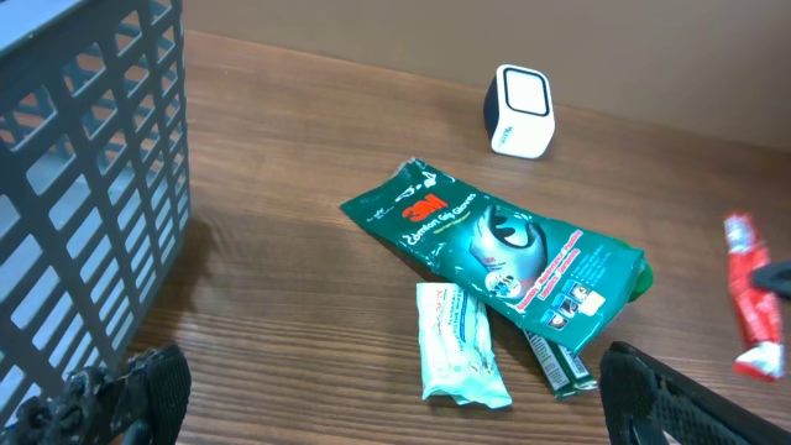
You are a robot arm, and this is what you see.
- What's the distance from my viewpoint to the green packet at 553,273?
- 36.6 centimeters.
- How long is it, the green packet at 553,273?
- 29.0 centimeters.
